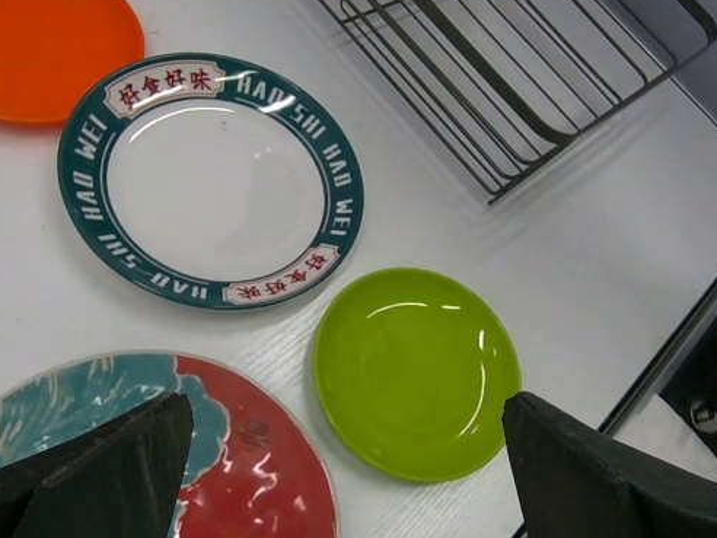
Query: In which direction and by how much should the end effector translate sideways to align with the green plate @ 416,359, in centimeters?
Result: Looks like 3.8 cm to the right.
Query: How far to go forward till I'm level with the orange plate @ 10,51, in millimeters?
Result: Still 311 mm.
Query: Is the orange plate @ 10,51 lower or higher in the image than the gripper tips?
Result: The orange plate @ 10,51 is higher in the image.
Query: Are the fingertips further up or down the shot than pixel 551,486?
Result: In the shot, the fingertips appear further up.
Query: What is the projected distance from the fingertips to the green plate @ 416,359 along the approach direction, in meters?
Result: About 0.157 m.
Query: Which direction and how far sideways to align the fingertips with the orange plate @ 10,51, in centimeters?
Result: Something like 23.7 cm to the left.
